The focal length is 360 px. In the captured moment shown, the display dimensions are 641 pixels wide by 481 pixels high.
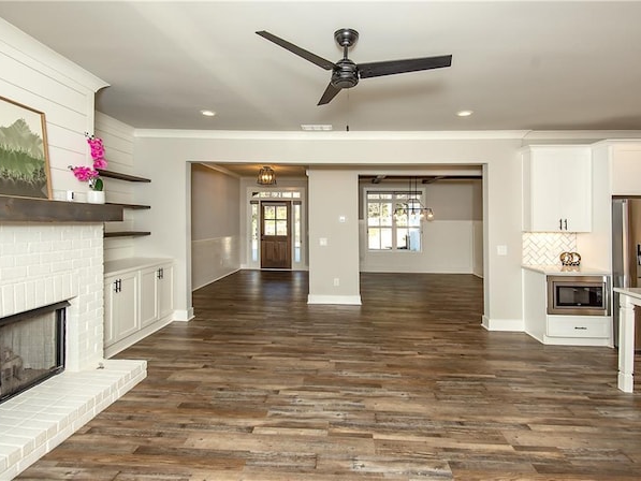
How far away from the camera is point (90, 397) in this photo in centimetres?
255

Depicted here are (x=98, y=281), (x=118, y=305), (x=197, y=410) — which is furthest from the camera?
(x=118, y=305)

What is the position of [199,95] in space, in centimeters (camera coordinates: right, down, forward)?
(-122, -146, 356)

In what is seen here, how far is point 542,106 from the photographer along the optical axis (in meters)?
3.88

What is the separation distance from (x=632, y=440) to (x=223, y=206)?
876 centimetres

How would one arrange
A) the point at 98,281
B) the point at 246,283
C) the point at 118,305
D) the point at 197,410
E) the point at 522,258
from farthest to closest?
1. the point at 246,283
2. the point at 522,258
3. the point at 118,305
4. the point at 98,281
5. the point at 197,410

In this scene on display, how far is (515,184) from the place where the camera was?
4887 millimetres

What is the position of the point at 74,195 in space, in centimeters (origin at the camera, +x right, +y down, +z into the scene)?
(-207, -38, 297)

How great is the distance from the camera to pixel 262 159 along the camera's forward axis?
4991 mm

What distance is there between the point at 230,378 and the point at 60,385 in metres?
1.29

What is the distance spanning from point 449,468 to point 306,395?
122cm

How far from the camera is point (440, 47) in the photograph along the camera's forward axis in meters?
2.62

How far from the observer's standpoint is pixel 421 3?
6.87 feet

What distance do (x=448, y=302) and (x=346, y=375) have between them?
393 cm

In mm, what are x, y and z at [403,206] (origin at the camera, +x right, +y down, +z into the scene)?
(2428, -996, 10560)

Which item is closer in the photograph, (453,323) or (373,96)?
(373,96)

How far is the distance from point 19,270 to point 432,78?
140 inches

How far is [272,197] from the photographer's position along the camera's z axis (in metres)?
10.9

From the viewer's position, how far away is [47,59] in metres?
2.74

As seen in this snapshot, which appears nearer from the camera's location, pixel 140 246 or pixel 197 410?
pixel 197 410

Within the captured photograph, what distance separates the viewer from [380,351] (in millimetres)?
3995

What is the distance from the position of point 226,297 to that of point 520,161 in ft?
17.7

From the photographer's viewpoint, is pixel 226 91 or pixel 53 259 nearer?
pixel 53 259
